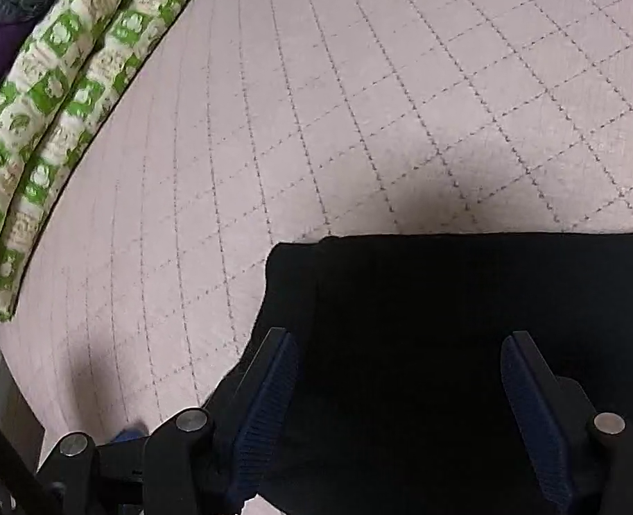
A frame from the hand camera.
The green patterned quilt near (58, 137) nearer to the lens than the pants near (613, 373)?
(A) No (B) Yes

(A)

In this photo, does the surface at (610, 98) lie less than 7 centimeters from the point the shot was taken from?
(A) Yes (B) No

(B)

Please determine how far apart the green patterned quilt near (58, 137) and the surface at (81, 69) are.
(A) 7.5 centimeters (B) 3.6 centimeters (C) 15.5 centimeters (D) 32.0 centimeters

(A)

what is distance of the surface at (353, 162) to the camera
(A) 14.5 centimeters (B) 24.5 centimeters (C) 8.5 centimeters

(B)

